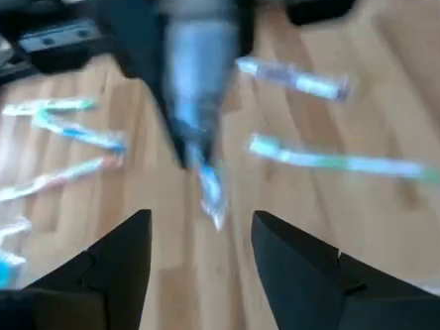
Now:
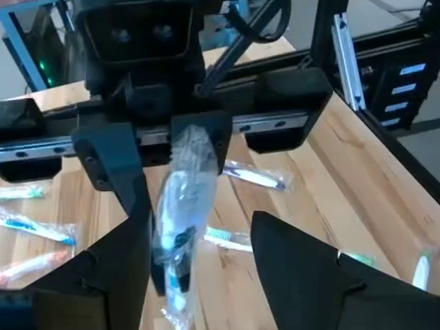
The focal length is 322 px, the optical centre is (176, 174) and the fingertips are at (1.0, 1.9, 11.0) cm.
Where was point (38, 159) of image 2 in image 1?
[65, 47]
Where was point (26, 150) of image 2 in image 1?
[51, 35]
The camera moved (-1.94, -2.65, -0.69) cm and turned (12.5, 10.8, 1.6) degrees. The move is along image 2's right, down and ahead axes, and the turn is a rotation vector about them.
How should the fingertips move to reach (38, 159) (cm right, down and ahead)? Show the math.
Same point in image 1: (65, 47)
Lens distortion: small
Corrected for the turn = (65, 47) rotated by (-12.5, -10.8, -1.6) degrees = (-2, 120)
Disparity in x = -2 - 38 = -40 px
Pixels from centre = -2 - 176 = -178 px
Depth = (focal length · move right - pixels from centre · move ahead) / disparity = (322 · (-1.94) - (-178) · (-0.69)) / (-40) = (-624.68 - 122.82) / (-40) = -747.5 / (-40) = 18.7 cm
Right of the camera = (x - centre x) · depth / focal length = (38 - 176) · 18.7 / 322 = -8.0 cm
Down from the camera = (y - centre y) · depth / focal length = (159 - 174) · 18.7 / 322 = -0.9 cm
Offset = (right, down, depth) - fingertips = (-8.0, -0.9, 18.7) - (1.0, 1.9, 11.0) = (-9.0, -2.8, 7.7) cm
If I closed now, would that point be between the fingertips? no
